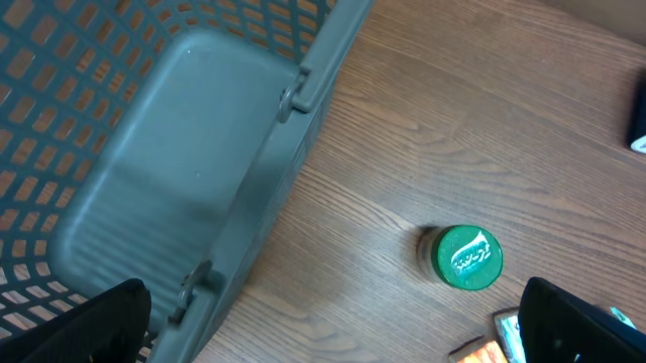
**Which sits further from the lens, point (96, 41) or point (77, 251)?**
Point (77, 251).

**I'd like the distance from the camera to point (41, 158). (Unit: cm)**
Approximately 33.6 cm.

**Which object, point (496, 70) or point (323, 47), has more distance to the camera?**
Point (496, 70).

**For point (35, 337) and point (149, 264), whose distance to the camera is larger?**
Point (149, 264).

**Estimate, in the real 3D scene, the distance from point (77, 251) to point (323, 47). (Unit: cm)**
Approximately 42.1 cm.

**So how far is point (149, 264) from point (496, 70)? (Unit: cm)**
Approximately 52.3 cm.

**Please determine how far apart point (96, 41) and point (35, 337) are. (Unit: cm)**
Approximately 37.4 cm.

